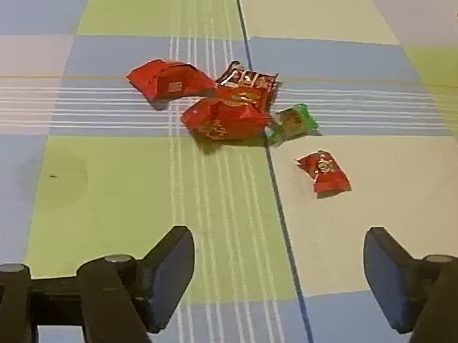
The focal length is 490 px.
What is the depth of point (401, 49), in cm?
54.1
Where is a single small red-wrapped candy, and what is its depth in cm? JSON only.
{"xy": [324, 172], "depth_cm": 36.5}
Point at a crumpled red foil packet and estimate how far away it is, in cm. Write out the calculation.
Pixel: (167, 80)
Opposite edges: (131, 85), (205, 73)
Apparent size = sqrt((205 - 131)**2 + (85 - 73)**2) = 75 px
Actual size ~ 6.6 cm
Distance from the camera = focal length * actual size / apparent size = 490 * 6.6 / 75 = 43.1 cm
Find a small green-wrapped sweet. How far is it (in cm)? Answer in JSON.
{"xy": [294, 123], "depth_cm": 40.5}
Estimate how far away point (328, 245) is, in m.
0.334
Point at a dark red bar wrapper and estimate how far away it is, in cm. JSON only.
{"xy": [247, 80], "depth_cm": 44.1}
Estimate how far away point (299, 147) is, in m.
0.404
